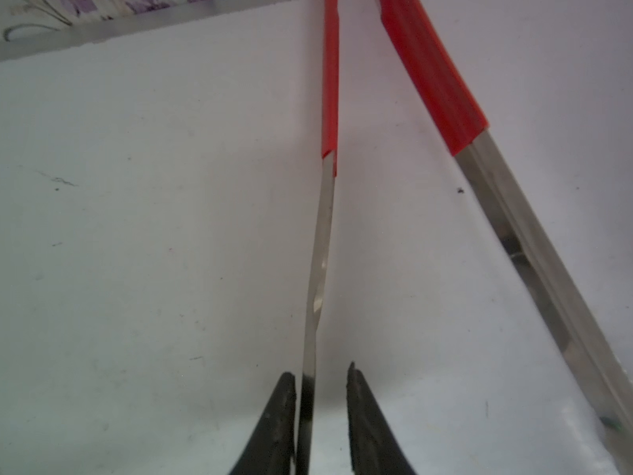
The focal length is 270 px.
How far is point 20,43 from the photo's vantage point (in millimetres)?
140

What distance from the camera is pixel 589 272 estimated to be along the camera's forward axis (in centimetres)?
11.0

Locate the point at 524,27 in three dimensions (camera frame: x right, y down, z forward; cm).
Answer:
(9.7, -9.2, 12.1)

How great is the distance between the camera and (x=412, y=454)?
0.347 ft

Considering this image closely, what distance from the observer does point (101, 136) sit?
0.122 metres

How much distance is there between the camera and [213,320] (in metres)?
0.112

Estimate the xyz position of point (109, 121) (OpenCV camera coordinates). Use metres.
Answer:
(-0.094, -0.049, 0.122)

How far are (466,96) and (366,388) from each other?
0.104m

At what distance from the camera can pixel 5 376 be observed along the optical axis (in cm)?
11.2

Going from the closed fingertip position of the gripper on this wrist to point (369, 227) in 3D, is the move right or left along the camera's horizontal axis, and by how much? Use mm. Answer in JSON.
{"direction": "right", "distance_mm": 21}

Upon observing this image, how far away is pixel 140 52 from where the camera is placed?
0.125 metres

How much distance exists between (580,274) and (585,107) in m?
0.070

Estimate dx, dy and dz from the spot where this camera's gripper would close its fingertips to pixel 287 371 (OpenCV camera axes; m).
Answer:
(-0.014, 0.002, 0.014)

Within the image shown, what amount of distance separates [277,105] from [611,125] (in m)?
0.150

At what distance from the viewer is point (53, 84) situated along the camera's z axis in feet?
0.409

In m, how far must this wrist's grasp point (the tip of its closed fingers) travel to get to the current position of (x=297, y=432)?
0.027

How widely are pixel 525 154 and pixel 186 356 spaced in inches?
6.54

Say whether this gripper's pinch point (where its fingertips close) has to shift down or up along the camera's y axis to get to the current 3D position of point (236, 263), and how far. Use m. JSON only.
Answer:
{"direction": "up", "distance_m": 0.039}

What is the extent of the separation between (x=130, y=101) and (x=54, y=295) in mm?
85

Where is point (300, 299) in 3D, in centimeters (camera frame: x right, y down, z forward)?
(-0.6, 2.4, 11.2)

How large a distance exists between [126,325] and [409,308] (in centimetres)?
11.8

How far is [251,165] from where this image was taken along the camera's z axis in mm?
118
